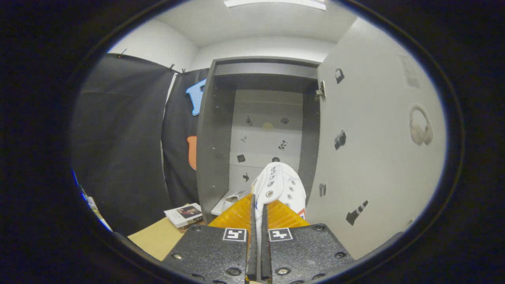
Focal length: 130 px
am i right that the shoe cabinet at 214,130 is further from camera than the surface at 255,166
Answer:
no
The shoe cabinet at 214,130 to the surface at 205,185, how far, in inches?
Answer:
It comes to 8.6 in.
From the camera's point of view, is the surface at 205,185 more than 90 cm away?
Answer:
no
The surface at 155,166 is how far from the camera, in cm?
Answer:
The depth is 79.6 cm.
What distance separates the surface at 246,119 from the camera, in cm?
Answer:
Approximately 63.1 cm.
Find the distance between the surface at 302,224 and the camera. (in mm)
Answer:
About 81 mm from the camera.
